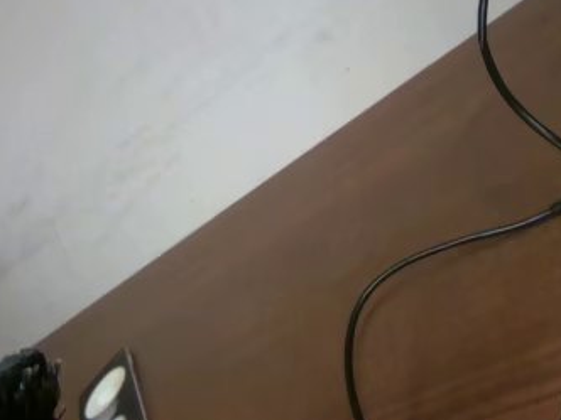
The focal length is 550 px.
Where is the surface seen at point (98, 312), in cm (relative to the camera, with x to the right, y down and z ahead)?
(-25.1, 14.2, 78.7)

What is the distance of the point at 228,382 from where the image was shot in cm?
44.2

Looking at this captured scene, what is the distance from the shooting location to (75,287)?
82.0 cm

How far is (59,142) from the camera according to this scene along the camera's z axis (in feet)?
2.227

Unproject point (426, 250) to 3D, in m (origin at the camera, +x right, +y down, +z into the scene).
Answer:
(0.101, 0.028, 0.373)

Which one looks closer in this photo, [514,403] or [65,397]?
[514,403]

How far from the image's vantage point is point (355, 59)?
0.589 m

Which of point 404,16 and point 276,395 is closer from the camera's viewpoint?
point 276,395

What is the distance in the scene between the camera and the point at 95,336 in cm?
72.7

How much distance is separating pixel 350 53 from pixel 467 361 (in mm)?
387

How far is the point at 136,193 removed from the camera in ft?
2.347

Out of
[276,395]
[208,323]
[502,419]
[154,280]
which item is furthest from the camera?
[154,280]

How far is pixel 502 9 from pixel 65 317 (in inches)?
29.04

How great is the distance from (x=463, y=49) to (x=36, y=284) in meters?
0.664

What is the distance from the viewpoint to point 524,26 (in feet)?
1.628

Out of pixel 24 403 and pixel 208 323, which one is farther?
pixel 208 323

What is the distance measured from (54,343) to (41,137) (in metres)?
0.319

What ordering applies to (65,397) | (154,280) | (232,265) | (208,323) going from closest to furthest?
(208,323)
(232,265)
(65,397)
(154,280)

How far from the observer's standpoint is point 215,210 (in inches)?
28.37

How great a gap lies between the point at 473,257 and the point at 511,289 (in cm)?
4.2

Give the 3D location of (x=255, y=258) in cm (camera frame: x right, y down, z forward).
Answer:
(-2.4, 4.8, 55.7)

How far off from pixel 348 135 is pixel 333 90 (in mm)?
55

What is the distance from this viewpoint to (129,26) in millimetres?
586
